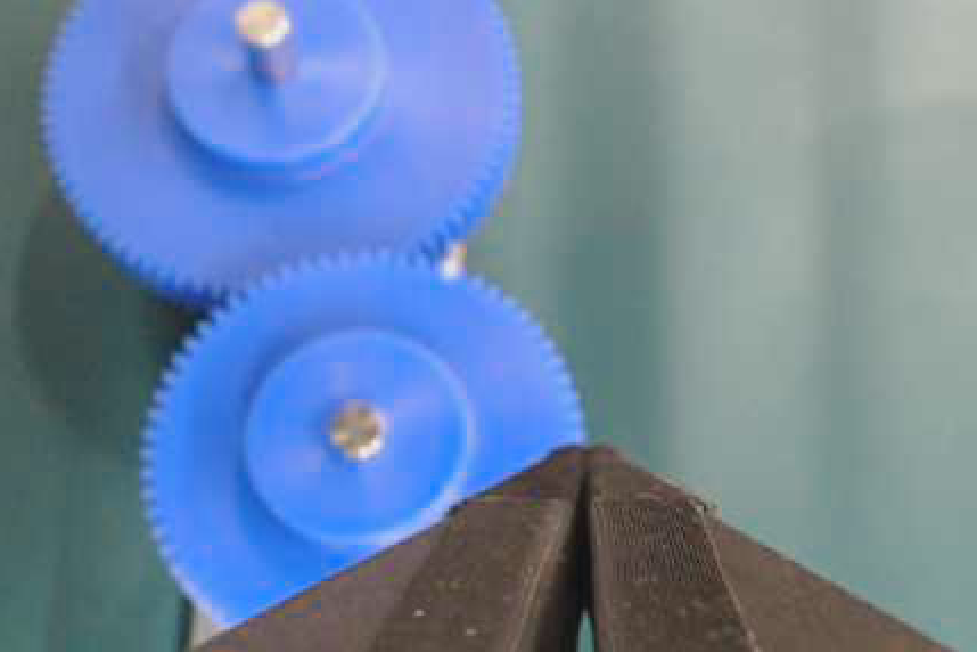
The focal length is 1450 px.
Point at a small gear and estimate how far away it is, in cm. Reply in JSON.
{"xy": [281, 83], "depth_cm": 37.1}
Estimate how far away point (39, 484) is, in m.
0.396
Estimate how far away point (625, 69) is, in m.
0.461
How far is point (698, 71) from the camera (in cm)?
46.2
